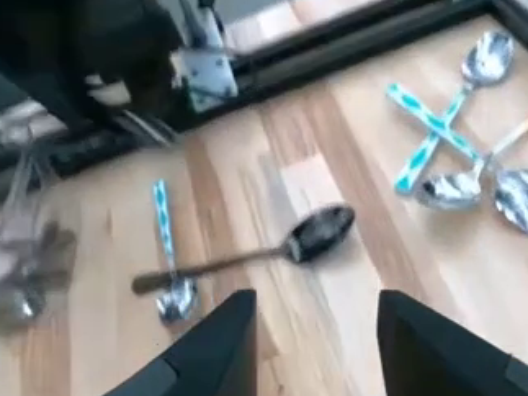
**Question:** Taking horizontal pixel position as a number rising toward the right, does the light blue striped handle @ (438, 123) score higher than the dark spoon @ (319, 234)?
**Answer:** yes

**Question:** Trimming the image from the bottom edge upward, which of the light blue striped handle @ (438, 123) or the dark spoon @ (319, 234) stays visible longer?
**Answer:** the light blue striped handle

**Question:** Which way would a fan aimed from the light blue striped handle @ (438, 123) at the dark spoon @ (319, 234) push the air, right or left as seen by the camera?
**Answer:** left

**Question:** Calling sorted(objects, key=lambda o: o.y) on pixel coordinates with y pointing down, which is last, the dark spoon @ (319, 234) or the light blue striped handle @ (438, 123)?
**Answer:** the dark spoon

